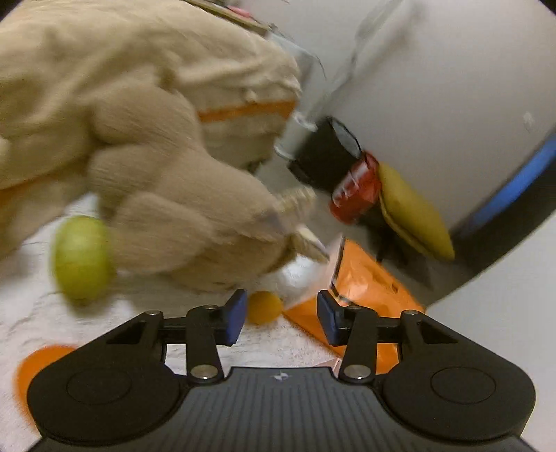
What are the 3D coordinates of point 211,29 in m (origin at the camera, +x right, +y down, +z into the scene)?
(-0.101, -0.297, 0.279)

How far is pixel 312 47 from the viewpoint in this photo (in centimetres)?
130.0

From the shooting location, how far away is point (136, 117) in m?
0.18

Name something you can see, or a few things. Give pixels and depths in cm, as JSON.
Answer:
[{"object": "tiny round orange fruit", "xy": [264, 307], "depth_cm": 23.1}, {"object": "orange packet", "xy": [361, 282], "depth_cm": 23.2}]

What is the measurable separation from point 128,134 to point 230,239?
0.429 feet

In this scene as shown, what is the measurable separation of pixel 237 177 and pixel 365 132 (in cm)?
154.6

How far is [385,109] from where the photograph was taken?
1362 mm

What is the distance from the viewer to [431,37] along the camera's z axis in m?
0.99

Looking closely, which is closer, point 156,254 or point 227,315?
point 227,315

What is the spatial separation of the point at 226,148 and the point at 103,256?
377mm

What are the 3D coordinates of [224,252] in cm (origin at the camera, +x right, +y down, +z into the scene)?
(-3.8, 1.3, 17.5)

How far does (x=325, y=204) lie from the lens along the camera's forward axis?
1477mm

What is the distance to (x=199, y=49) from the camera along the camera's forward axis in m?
0.27

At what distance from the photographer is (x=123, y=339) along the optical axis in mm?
68

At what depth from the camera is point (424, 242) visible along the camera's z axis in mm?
1247

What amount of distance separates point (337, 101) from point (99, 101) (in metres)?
1.55

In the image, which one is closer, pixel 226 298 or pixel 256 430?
pixel 256 430

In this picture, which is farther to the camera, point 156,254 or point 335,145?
point 335,145
